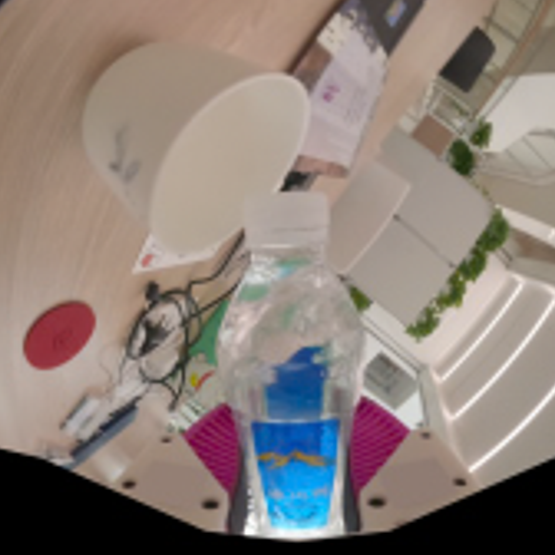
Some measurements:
The surface at [454, 414] is further than the surface at [318, 163] by how much? [feet] A rough figure will do. Just the number. -> 16
Please give distance of the surface at [454, 414] from the surface at [447, 358]. [feet] A rough figure will do. Just the number. -> 6
How far into the scene is the surface at [513, 381], counting from the camera? [feet] A rough figure will do. Just the number. -> 14
